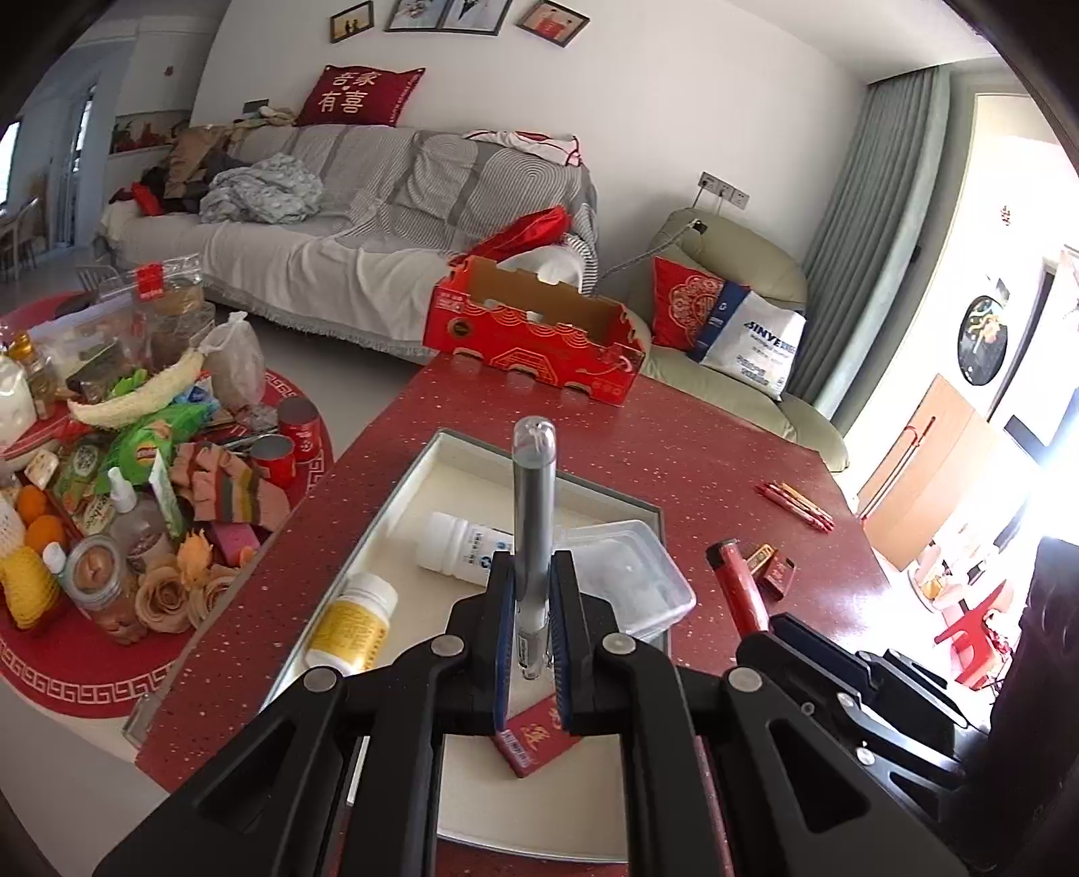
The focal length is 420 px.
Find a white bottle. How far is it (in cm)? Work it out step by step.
Location: (458, 549)
Endpoints: (455, 577), (472, 523)
Size in pixels = √((472 − 455)² + (577 − 523)²) = 57 px
Actual size ≈ 3.6 cm
Depth = focal length × actual size / size in pixels = 420 × 3.6 / 57 = 26.5 cm
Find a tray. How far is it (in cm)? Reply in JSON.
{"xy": [564, 811], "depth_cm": 16.7}
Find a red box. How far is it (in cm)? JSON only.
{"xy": [578, 342], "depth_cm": 51.7}
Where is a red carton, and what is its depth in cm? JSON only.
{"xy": [533, 738], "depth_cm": 19.0}
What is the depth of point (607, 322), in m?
0.70
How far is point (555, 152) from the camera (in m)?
1.39
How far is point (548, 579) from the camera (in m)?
0.11
